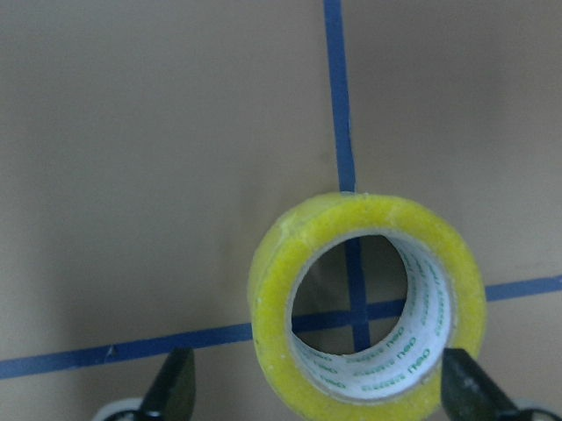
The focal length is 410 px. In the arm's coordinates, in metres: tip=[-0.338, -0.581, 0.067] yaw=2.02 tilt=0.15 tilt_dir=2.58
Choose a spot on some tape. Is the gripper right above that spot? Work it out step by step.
Tape: at (389, 381)
Where the gripper would land: (289, 308)
Error right in the image ~ 0.046 m
Error up in the image ~ -0.032 m
Image right, in the arm's axes = (cos(yaw), sin(yaw)) = (cos(2.02), sin(2.02)) = (-0.434, 0.901)
Image up, in the arm's axes = (-sin(yaw), cos(yaw)) = (-0.901, -0.434)
Move = error right * image right + error up * image up = 0.046 * (-0.434, 0.901) + (-0.032) * (-0.901, -0.434) = (0.009, 0.055) m
Target = tip + move = (-0.338, -0.581) + (0.009, 0.055) = (-0.329, -0.526) m
Length of the move = sqrt(0.009**2 + 0.055**2) = 0.056 m
Lined up (within 0.02 m)? 0.056 >= 0.02, so no
